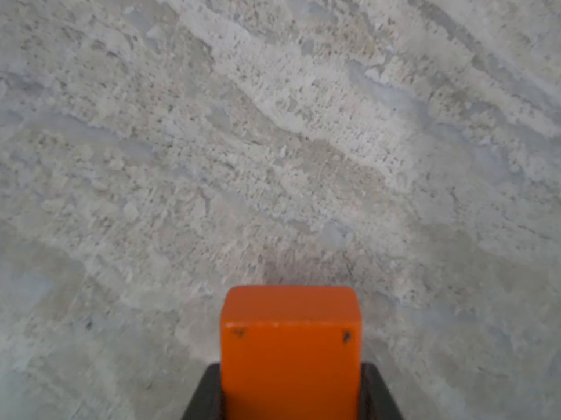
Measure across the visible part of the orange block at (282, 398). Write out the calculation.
Physical span ≈ 2.8 cm
Edges: (224, 398), (358, 398)
Span in pixels = 358 - 224 = 134 px
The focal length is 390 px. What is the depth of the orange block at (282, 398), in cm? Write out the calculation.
Distance = focal length · physical span / span in pixels = 390 · 2.8 / 134 = 8.1 cm
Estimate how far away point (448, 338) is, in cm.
12.1
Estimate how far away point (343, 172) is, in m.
0.116
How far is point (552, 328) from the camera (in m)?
0.130
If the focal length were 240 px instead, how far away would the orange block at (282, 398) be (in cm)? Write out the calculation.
Distance = focal length · physical span / span in pixels = 240 · 2.8 / 134 = 5.0 cm
